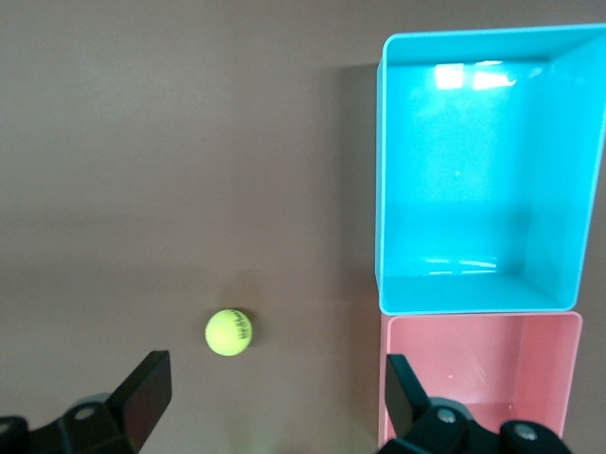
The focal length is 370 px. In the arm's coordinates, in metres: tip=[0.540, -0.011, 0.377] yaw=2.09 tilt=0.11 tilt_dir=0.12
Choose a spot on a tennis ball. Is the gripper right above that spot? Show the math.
Tennis ball: at (228, 333)
Where the gripper would land: (306, 214)
Gap right in the image ≈ -0.112 m
Gap up in the image ≈ -0.163 m
Image right, in the arm's axes = (cos(yaw), sin(yaw)) = (cos(2.09), sin(2.09)) = (-0.496, 0.868)
Image up, in the arm's axes = (-sin(yaw), cos(yaw)) = (-0.868, -0.496)
Move = gap right × image right + gap up × image up = -0.112 × (-0.496, 0.868) + (-0.163) × (-0.868, -0.496) = (0.197, -0.016) m
New position = tip + move = (0.540, -0.011) + (0.197, -0.016) = (0.737, -0.027) m
Length of the move = √(0.197² + (-0.016)²) = 0.198 m
Lined up (within 0.02 m)? 0.198 ≥ 0.02, so no
